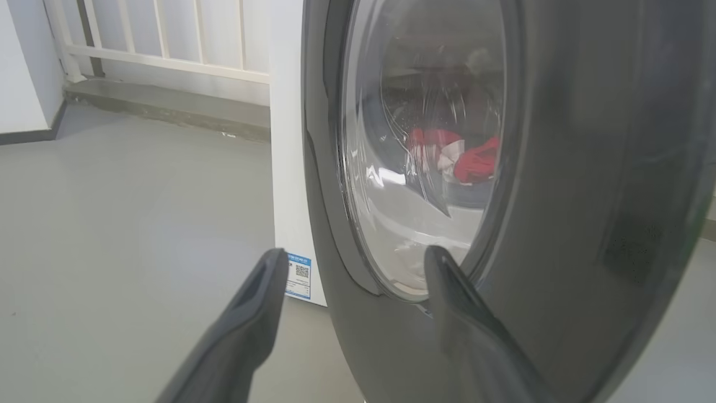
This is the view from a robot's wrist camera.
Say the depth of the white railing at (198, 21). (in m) The white railing at (198, 21) appears at a camera distance of 1.38 meters.
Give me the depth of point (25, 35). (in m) The distance from the camera to point (25, 35) is 1.28 meters.
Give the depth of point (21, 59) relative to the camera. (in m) The range from the camera to point (21, 59) is 1.25 meters.
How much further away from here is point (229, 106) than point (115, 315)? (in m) Measured from the camera, point (229, 106) sits behind point (115, 315) by 0.91 meters.
